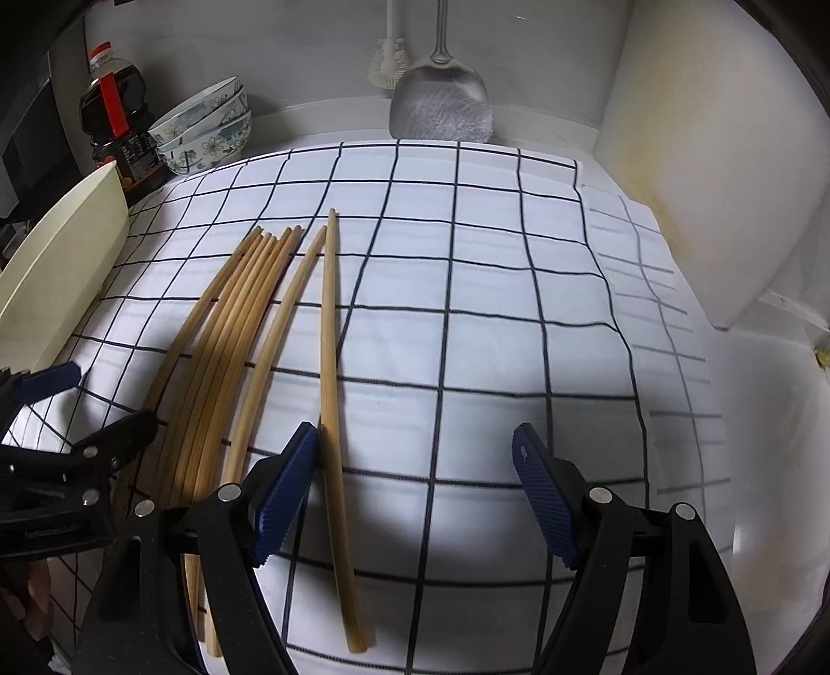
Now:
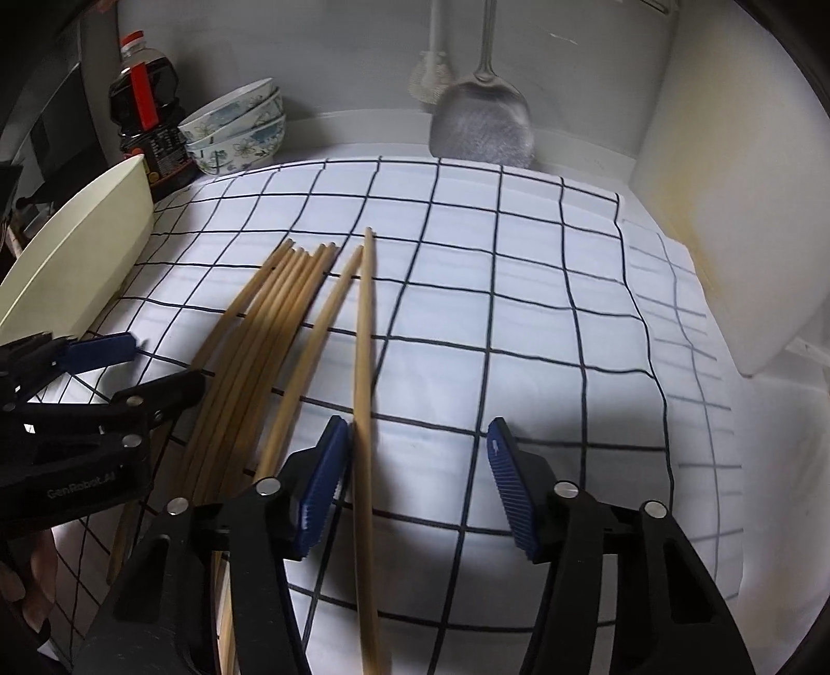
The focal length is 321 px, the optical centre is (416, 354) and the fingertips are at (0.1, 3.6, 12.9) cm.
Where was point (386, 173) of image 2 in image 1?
[347, 157]
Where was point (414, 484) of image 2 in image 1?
[382, 440]
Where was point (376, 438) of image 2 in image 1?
[343, 399]
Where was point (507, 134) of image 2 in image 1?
[465, 112]
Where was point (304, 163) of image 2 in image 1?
[270, 155]
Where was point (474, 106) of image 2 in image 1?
[432, 88]
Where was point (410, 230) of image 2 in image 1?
[371, 207]
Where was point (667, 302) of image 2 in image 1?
[632, 260]
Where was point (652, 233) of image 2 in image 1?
[614, 196]
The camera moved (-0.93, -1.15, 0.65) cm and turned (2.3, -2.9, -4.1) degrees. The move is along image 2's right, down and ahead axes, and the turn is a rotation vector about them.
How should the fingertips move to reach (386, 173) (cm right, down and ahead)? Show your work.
Same point in image 1: (347, 157)
Lens distortion: too large to triangulate
Depth by eye ≈ 21.6 cm
Right of the camera ≈ -2.3 cm
Down from the camera ≈ -13.8 cm
From the fingertips = (right, down, depth) − fingertips = (-2.3, -13.8, 21.6) − (0.1, 3.6, 12.9) = (-2.4, -17.4, 8.7) cm
Between the fingers? no
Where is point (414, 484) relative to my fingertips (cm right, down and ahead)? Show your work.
Same point in image 1: (382, 440)
Lens distortion: too large to triangulate
Depth by eye ≈ 11.5 cm
Right of the camera ≈ -0.1 cm
Down from the camera ≈ 5.0 cm
From the fingertips = (right, down, depth) − fingertips = (-0.1, 5.0, 11.5) − (0.1, 3.6, 12.9) = (-0.2, 1.4, -1.4) cm
Between the fingers? yes
